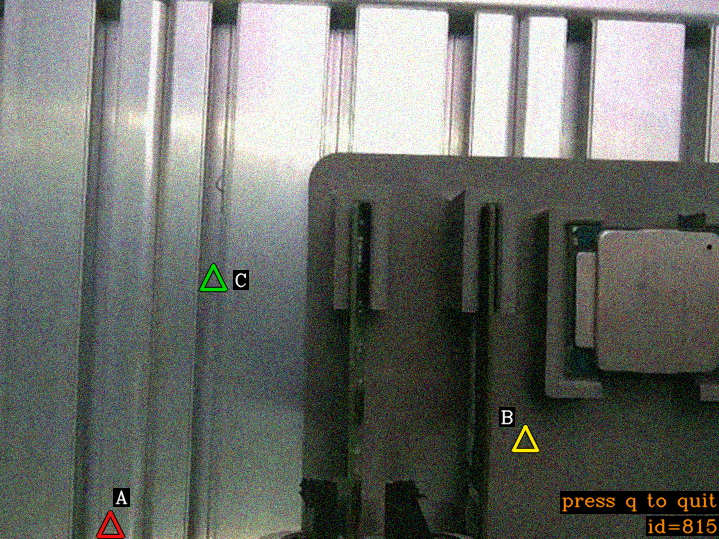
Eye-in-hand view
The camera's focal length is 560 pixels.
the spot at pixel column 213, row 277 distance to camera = 7.3 inches
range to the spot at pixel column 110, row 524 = 7.1 inches
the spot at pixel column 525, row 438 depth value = 7.1 inches
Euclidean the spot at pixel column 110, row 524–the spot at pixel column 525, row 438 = 5.5 inches
